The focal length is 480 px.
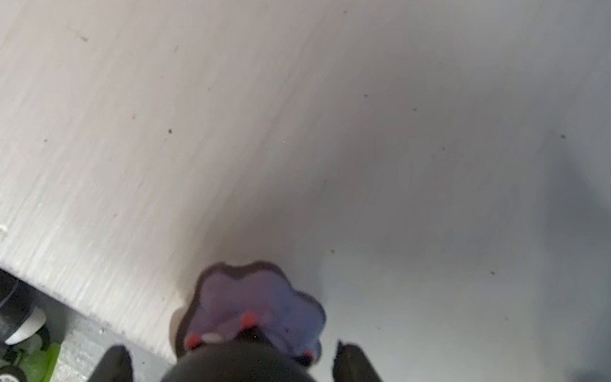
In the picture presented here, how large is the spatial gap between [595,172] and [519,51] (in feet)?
0.124

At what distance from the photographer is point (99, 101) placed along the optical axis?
4.11 inches

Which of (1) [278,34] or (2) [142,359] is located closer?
(1) [278,34]

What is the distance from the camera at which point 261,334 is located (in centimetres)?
10.2

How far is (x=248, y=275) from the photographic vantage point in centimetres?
10.8

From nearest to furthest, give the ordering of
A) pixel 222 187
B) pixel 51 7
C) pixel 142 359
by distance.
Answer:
1. pixel 51 7
2. pixel 222 187
3. pixel 142 359

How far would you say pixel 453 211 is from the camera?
0.439ft

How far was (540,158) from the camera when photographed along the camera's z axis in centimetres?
13.6

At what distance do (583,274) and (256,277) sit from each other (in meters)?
0.094

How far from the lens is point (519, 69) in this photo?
0.423 feet

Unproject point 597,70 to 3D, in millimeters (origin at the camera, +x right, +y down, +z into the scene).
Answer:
(75, -31, 134)

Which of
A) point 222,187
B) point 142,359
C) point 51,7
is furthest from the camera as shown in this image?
point 142,359

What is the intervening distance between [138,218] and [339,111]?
2.16 inches

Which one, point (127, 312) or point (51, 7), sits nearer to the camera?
point (51, 7)

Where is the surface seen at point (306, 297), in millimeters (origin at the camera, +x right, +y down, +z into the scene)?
(-1, 21, 114)

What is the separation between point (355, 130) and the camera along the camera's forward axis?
0.399 ft

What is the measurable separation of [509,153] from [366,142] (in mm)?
39

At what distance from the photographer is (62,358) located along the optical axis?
0.604 ft

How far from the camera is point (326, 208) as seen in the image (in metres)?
0.125

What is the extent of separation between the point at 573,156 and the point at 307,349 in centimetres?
8.5

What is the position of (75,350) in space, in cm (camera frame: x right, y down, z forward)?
(-8.9, 5.6, 18.5)

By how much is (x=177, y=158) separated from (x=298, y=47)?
39mm

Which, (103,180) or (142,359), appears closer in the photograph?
(103,180)
